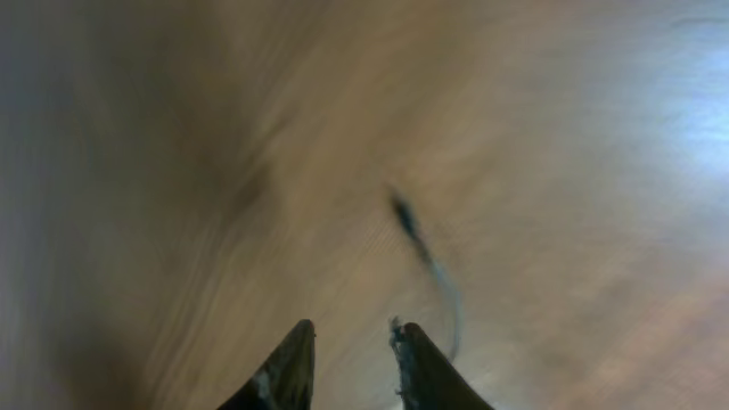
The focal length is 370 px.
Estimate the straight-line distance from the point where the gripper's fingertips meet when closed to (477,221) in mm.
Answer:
123

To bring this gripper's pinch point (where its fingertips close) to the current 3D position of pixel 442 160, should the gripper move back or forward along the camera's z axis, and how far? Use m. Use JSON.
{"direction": "forward", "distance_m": 0.097}

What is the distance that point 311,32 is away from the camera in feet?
0.615

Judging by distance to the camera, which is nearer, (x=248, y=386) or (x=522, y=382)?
(x=248, y=386)

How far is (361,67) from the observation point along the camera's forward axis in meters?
0.187

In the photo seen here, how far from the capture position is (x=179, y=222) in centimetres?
24.9

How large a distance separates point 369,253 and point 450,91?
101 millimetres

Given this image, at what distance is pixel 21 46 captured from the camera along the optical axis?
0.771 feet

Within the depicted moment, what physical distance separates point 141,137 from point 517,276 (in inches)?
9.55

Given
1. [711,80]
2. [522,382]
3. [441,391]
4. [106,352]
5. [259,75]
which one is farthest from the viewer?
[106,352]

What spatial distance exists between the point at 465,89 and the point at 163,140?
0.183 metres

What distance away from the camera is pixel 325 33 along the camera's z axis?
0.610 ft

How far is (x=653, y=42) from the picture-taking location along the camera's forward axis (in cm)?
15.4

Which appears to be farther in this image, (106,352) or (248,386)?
(106,352)

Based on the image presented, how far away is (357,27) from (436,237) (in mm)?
117

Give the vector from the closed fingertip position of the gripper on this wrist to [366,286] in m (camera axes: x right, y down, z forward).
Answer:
(0.003, 0.016, 0.134)

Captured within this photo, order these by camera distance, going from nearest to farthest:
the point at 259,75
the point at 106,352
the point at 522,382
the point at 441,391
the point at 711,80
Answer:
1. the point at 441,391
2. the point at 711,80
3. the point at 259,75
4. the point at 522,382
5. the point at 106,352

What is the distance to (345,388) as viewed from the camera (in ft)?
0.853

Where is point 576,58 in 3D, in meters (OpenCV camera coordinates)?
(0.096, -0.064, 0.163)

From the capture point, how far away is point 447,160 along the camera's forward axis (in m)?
0.191

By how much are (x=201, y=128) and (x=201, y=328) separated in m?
0.152

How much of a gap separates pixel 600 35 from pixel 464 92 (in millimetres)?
60

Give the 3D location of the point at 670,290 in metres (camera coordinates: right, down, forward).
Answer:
(0.156, 0.044, 0.184)

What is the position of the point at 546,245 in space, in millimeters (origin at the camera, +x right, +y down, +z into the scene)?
(97, 22, 193)

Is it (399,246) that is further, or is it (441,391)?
(399,246)

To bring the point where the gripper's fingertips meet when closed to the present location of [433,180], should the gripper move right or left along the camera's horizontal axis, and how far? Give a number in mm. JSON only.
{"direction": "right", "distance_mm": 38}

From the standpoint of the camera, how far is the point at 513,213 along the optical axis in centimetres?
19.2
